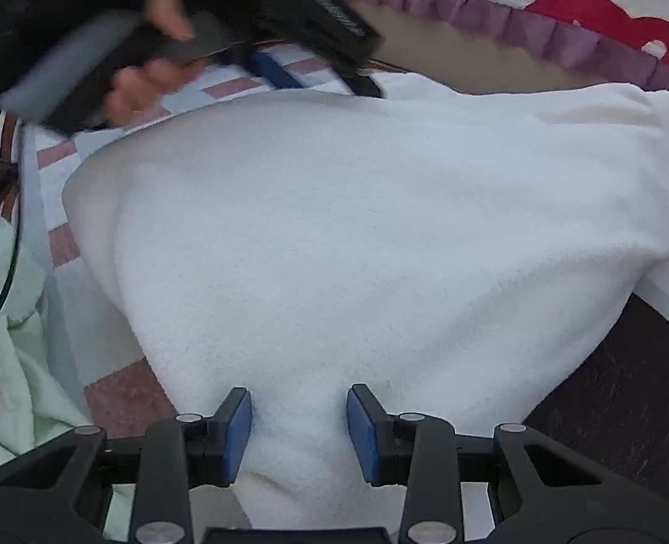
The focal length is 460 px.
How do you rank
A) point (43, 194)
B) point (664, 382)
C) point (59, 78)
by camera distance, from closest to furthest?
point (59, 78)
point (664, 382)
point (43, 194)

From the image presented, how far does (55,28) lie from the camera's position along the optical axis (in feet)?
0.483

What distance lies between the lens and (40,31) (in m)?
0.143

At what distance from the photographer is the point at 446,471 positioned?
7.3cm

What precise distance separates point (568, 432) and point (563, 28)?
0.393 meters

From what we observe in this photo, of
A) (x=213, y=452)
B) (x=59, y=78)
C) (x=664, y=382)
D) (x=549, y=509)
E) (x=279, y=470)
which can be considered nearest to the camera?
(x=549, y=509)

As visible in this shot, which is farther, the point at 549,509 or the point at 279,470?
the point at 279,470

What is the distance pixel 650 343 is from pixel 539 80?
1.092 feet

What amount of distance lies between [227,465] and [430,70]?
2.004 ft

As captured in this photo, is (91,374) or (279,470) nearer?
(279,470)

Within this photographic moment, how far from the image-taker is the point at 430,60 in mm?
575

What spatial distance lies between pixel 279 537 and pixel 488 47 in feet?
1.830

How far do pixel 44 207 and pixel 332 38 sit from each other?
337mm

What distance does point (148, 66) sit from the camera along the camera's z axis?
7.95 inches

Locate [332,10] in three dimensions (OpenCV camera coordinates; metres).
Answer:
(0.002, -0.135, 0.210)

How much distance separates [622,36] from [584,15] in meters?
0.045

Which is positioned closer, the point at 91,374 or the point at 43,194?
the point at 91,374

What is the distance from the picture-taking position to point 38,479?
0.216 ft

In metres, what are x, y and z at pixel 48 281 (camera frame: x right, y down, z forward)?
(-0.217, 0.005, 0.300)

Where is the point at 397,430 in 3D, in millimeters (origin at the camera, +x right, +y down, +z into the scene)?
(15, 35, 98)

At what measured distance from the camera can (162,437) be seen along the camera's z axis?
0.081 m

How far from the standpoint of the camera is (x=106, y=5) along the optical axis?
0.157 metres

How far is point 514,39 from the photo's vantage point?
441mm
